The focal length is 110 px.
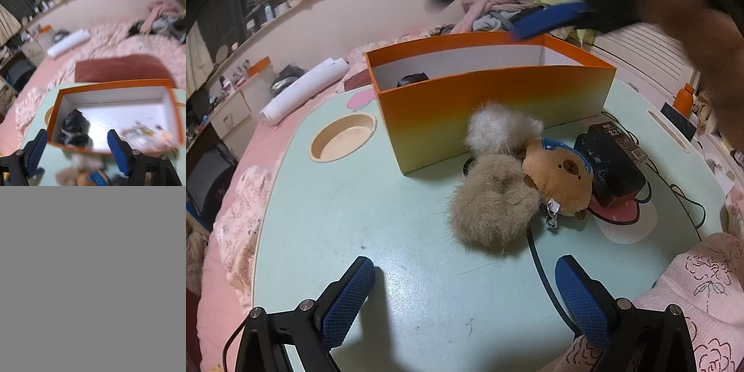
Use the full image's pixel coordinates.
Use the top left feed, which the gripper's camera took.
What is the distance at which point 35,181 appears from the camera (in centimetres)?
16.5

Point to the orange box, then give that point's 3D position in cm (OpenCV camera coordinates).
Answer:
[118,82], at (4.8, -1.9, 19.2)

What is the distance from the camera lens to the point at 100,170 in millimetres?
144

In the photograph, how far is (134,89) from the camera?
0.20 metres

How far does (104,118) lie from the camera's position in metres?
0.23

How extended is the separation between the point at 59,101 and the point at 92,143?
11.5cm

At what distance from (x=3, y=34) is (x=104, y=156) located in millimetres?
2129

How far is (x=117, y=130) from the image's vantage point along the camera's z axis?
201mm

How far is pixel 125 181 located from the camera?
0.13 metres

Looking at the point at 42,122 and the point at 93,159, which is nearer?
the point at 93,159

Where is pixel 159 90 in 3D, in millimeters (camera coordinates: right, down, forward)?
(134, -9, 183)

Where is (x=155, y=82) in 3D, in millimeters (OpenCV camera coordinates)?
(117, -22, 172)

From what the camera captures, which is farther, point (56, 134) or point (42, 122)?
point (42, 122)

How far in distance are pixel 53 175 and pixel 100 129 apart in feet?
0.50

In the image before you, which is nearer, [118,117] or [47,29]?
[118,117]

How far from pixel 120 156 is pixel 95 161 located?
10.1 cm

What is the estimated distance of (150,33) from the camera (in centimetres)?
60.7

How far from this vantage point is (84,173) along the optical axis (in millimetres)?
137
